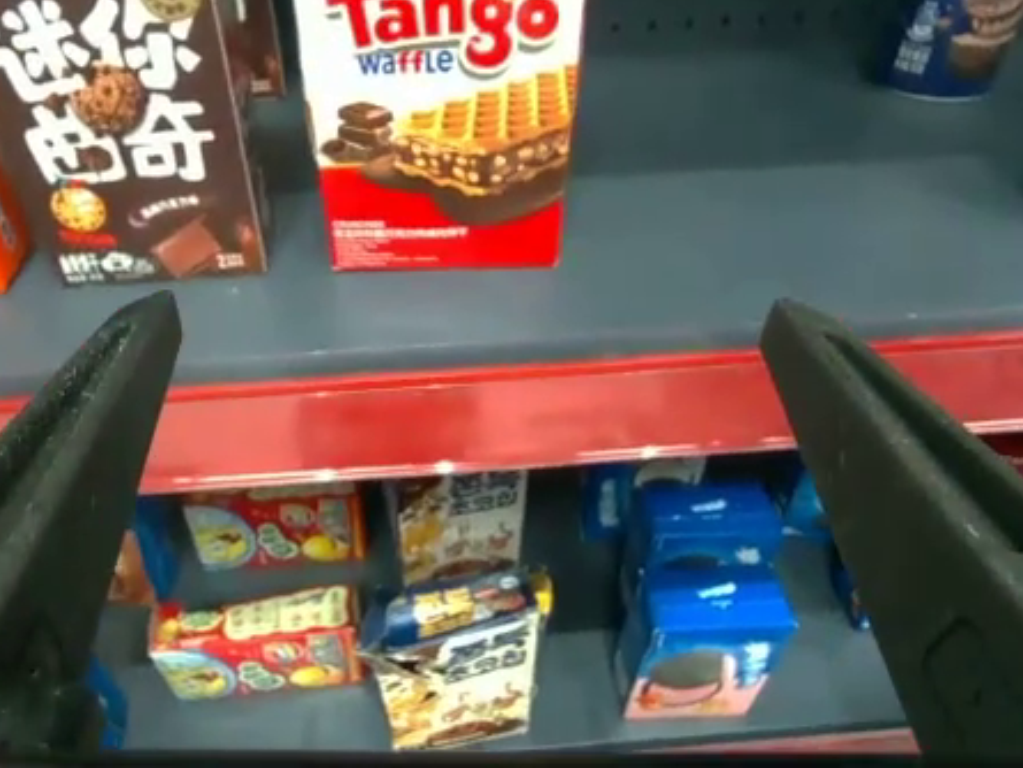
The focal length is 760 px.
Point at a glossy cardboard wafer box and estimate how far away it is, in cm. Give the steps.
Position in the image: (447, 100)
Opposite edges: (306, 105), (575, 105)
Size in pixels = 575 - 306 = 269 px
Physical size ≈ 9.6 cm
Distance from the camera = focal length × physical size / size in pixels = 760 × 9.6 / 269 = 27.1 cm
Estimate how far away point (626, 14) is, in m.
0.488
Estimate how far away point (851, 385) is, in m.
0.103
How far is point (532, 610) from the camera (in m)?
0.475
